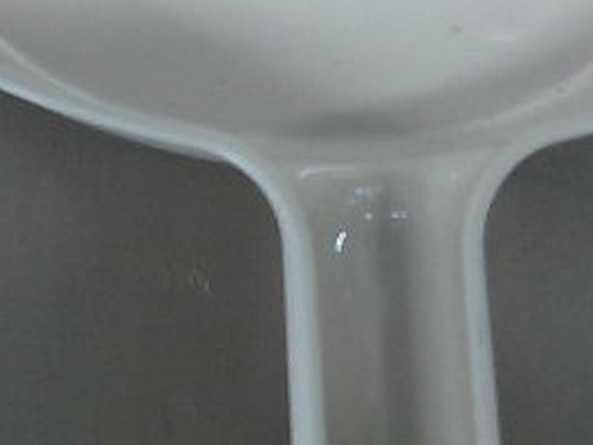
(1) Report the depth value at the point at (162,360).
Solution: About 22.4 cm.
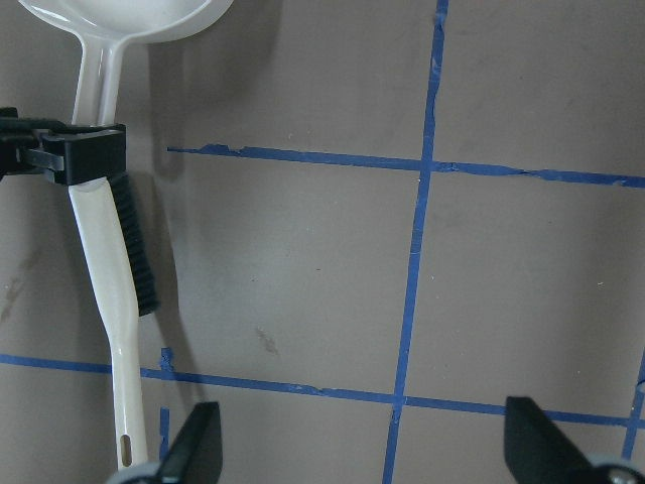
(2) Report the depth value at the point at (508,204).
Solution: About 44.2 cm.
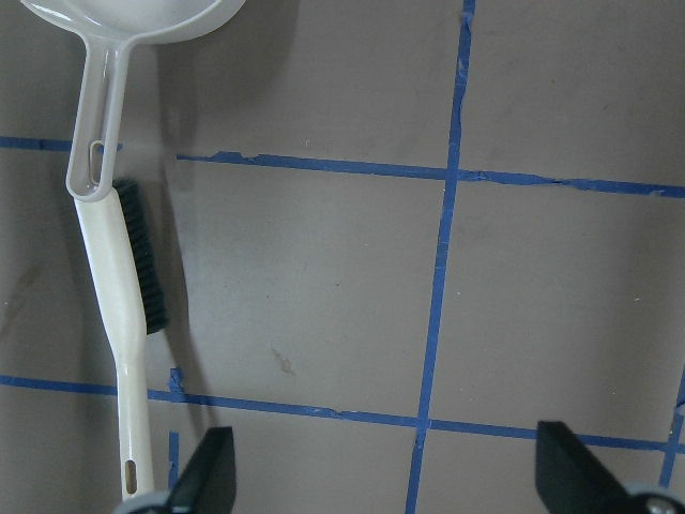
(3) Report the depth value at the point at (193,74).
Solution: About 44.1 cm.
